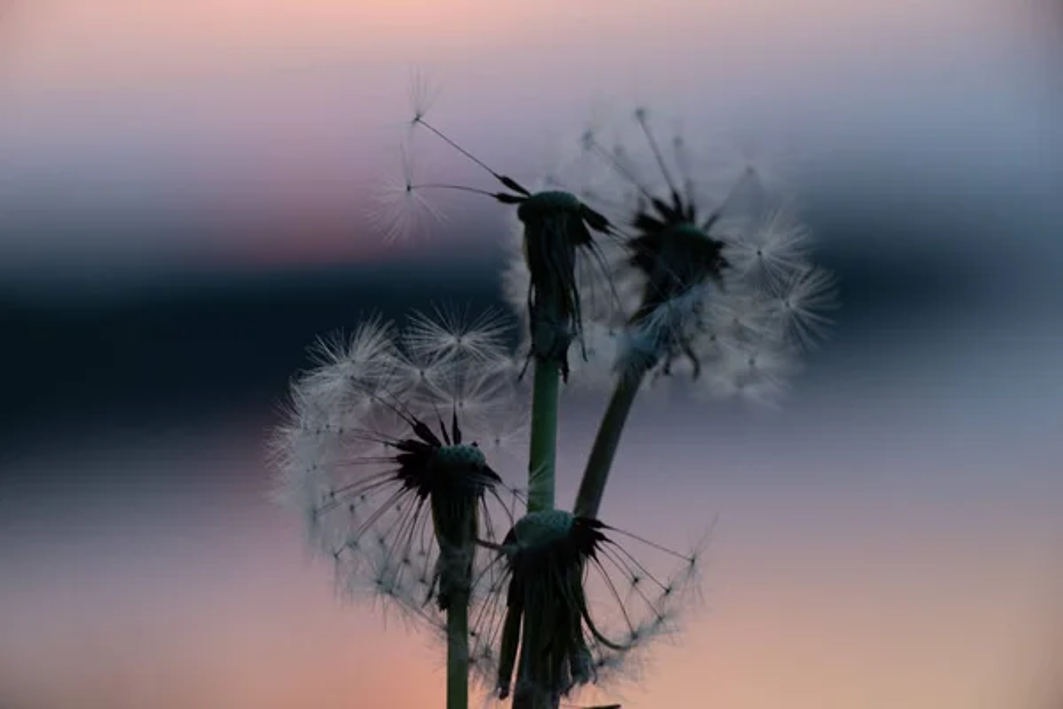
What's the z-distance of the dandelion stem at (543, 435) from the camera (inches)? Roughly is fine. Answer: 9 inches
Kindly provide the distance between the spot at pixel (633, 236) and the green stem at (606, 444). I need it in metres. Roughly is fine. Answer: 0.03 metres
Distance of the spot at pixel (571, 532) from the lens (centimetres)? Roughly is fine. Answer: 21 centimetres
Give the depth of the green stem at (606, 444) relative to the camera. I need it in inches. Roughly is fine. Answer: 9 inches
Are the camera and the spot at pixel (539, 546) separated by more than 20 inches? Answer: No
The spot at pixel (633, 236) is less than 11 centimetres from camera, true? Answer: No
